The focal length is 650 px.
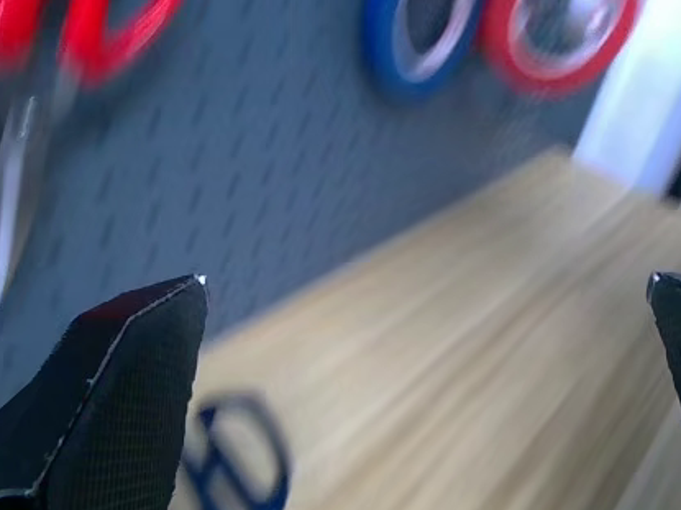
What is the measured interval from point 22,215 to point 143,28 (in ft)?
0.238

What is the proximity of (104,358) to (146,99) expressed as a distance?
8.16 inches

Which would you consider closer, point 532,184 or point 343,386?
point 343,386

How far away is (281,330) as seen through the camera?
15.93 inches

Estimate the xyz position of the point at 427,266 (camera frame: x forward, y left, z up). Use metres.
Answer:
(0.484, -0.065, -0.008)

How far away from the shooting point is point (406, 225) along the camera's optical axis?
512 mm

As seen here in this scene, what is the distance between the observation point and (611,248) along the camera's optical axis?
551 millimetres

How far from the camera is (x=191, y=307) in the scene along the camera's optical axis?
0.100 meters

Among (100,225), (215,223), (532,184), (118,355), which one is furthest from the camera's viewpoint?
(532,184)

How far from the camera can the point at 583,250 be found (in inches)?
21.25

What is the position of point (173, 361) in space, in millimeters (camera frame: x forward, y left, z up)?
(90, 23, -15)

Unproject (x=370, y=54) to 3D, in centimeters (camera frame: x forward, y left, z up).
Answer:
(34.9, -1.6, 10.9)

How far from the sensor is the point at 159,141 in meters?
0.277

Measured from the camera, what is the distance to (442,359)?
407mm

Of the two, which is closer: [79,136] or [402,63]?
[79,136]

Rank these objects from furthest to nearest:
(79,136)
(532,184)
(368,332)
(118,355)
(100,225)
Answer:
(532,184) → (368,332) → (100,225) → (79,136) → (118,355)

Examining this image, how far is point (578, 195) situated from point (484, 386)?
11.83 inches

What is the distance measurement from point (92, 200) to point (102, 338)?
20.6cm

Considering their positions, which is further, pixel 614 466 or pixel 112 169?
pixel 614 466

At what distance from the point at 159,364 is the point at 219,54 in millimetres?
216

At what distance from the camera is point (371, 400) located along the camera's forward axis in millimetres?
373

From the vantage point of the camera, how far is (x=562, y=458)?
363 mm

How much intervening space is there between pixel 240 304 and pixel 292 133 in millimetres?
110
